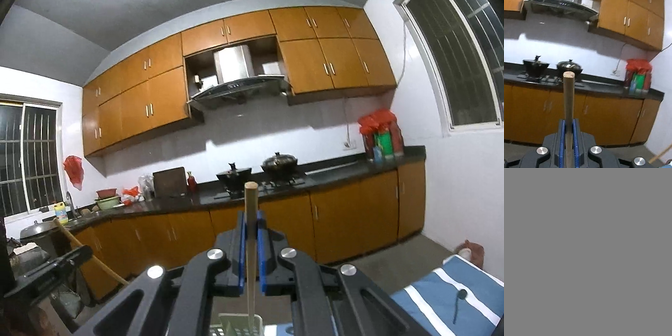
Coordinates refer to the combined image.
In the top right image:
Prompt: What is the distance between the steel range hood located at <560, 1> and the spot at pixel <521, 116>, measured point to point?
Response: The straight-line distance between the steel range hood located at <560, 1> and the spot at pixel <521, 116> is 1.28 meters.

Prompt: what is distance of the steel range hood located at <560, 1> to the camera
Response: The camera sees the steel range hood located at <560, 1> at a depth of 1.29 meters.

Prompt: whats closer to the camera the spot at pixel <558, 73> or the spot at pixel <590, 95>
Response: Measured from the camera, the closer of the spot at pixel <558, 73> and the spot at pixel <590, 95> is the spot at pixel <590, 95>.

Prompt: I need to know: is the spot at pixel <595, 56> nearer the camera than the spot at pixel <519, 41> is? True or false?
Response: false

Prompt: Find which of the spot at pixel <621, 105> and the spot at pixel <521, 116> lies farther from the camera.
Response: Comparing the spot at pixel <621, 105> with the spot at pixel <521, 116>, the object at greater depth is the spot at pixel <621, 105>.

